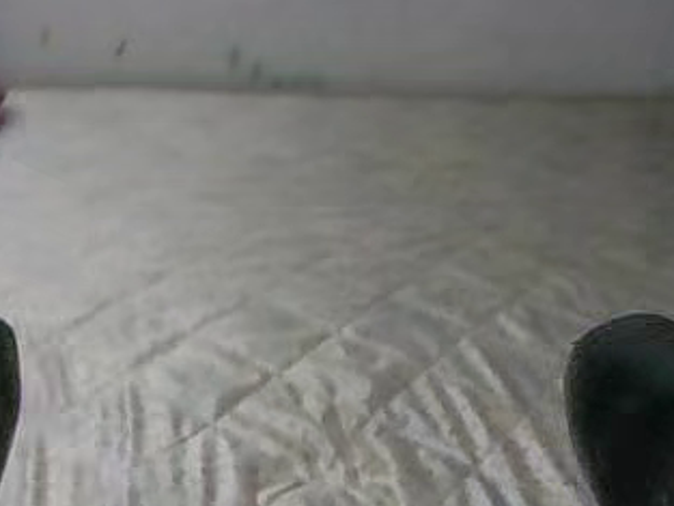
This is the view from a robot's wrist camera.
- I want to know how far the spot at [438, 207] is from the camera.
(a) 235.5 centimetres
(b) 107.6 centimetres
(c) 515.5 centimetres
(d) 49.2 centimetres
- (b) 107.6 centimetres
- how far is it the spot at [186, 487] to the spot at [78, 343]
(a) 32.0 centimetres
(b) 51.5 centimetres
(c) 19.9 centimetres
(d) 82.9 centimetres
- (c) 19.9 centimetres
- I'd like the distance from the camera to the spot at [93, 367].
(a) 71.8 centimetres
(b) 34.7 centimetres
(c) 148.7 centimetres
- (a) 71.8 centimetres
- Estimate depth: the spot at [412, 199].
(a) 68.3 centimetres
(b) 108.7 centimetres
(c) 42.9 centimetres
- (b) 108.7 centimetres
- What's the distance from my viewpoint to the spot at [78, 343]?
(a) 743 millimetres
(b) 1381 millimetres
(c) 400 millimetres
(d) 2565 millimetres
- (a) 743 millimetres
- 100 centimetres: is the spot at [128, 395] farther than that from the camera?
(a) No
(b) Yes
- (a) No
